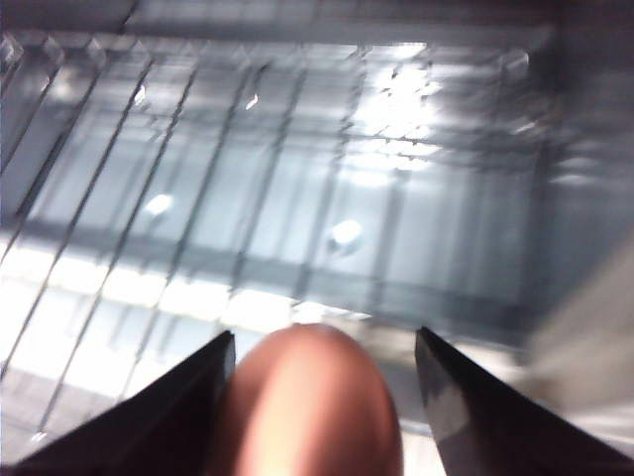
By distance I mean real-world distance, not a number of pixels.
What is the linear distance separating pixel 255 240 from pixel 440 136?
4.41 inches

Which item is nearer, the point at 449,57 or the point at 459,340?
the point at 459,340

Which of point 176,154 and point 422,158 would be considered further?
point 176,154

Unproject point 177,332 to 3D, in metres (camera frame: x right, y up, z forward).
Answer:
(-0.073, -0.047, 0.221)

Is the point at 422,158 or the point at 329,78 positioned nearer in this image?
the point at 422,158

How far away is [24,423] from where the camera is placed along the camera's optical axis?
0.723 ft

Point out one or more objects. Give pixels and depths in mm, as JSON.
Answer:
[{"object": "egg", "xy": [308, 407], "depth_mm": 90}, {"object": "rack", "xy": [199, 219], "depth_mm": 242}]

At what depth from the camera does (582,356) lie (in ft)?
0.54

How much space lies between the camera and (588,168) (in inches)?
8.48

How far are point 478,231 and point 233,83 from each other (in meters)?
0.17

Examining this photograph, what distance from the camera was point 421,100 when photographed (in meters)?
0.25

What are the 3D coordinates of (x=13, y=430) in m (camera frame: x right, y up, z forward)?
(-0.154, -0.096, 0.220)

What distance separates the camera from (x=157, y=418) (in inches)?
3.09

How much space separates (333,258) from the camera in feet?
0.73

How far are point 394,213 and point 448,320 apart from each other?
0.06 metres

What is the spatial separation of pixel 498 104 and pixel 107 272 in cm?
22.6

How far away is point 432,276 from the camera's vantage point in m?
0.21

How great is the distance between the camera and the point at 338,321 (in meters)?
0.21
